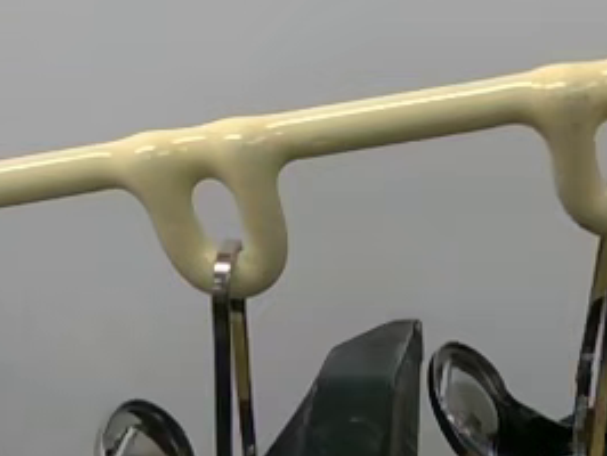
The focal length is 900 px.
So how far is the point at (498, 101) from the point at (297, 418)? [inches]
Approx. 1.9 inches.
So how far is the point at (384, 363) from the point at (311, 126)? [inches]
Approx. 1.6 inches.
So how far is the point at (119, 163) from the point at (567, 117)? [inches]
Approx. 2.3 inches.
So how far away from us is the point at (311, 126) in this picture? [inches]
Approx. 4.5 inches.
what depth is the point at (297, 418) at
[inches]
Approx. 3.1 inches.
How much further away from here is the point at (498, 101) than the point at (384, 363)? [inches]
Approx. 0.8 inches.
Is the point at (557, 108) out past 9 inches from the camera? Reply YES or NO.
NO.
